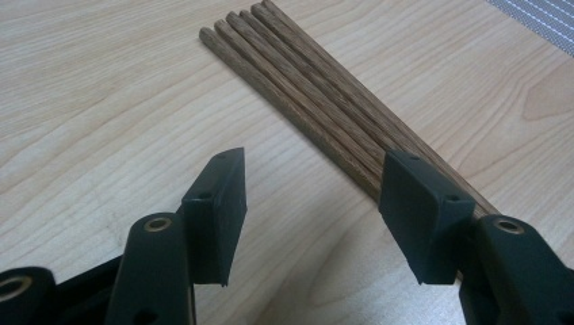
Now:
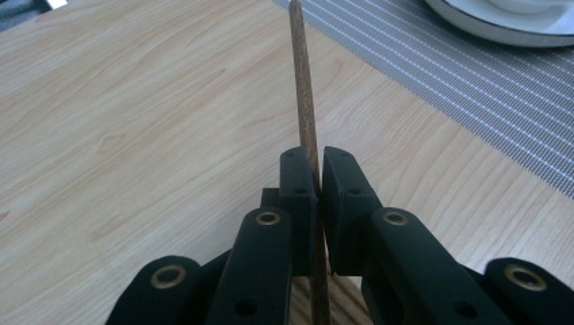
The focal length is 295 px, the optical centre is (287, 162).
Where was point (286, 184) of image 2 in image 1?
on the gripper
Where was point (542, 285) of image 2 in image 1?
on the gripper
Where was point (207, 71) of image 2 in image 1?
out of view
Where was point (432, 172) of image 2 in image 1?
out of view
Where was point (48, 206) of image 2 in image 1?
out of view
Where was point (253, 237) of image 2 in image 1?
on the gripper
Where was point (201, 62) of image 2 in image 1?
out of view
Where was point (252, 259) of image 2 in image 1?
on the gripper
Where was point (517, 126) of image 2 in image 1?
out of view
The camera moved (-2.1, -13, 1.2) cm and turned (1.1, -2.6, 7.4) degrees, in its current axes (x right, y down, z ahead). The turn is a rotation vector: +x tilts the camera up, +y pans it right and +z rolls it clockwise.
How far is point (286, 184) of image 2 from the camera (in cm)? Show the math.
Match in image 1: it moves with the camera, so can't triangulate
Depth ≈ 8.3 cm
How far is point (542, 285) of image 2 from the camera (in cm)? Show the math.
Match in image 1: it moves with the camera, so can't triangulate
Depth ≈ 5.5 cm
